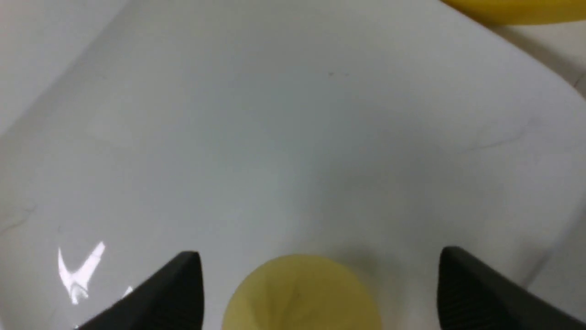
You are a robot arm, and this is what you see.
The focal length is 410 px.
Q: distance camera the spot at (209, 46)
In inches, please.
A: Looks like 9.0 in.
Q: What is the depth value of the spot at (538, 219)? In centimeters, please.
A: The depth is 14.5 cm.
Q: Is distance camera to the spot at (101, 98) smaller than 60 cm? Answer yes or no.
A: yes
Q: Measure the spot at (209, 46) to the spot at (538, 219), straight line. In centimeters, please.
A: Around 17.9 cm.
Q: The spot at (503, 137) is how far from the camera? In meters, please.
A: 0.156 m.
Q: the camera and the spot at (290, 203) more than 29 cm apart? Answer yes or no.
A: no
